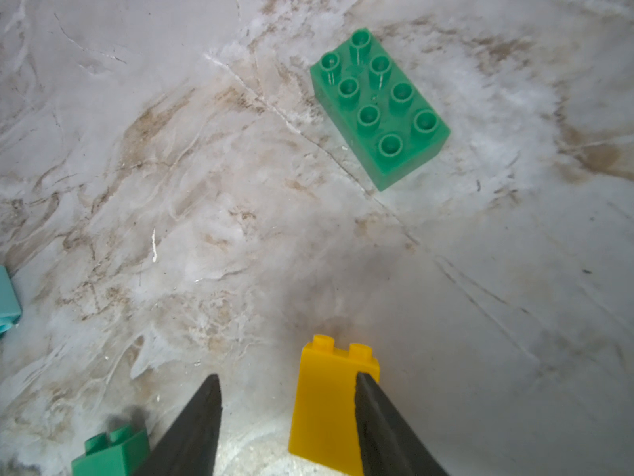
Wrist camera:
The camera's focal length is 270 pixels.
How far off is point x=434, y=347 from whoever took this picture (cm)?
12.0
Give me the depth of point x=58, y=247. (Unit: cm)
15.8
Measure point x=537, y=87 to point x=238, y=430, straight line. (Unit: cm)
20.2
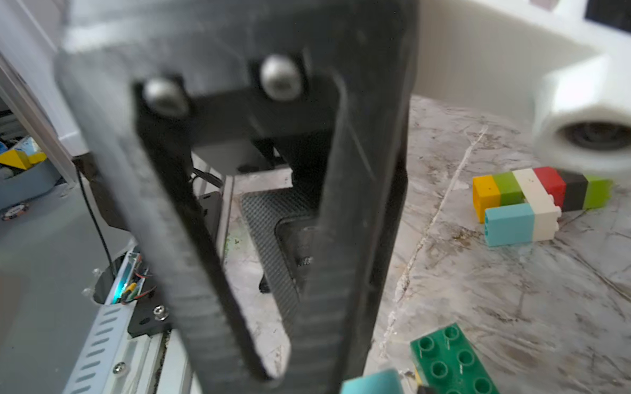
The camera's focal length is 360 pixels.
How far off is point x=88, y=235 from whoever took this picture (cm)?
52.0
Give me the depth of point x=422, y=257. (Unit: cm)
33.1
Measure point x=593, y=390 to point x=88, y=235, straight line. (Unit: cm)
57.6
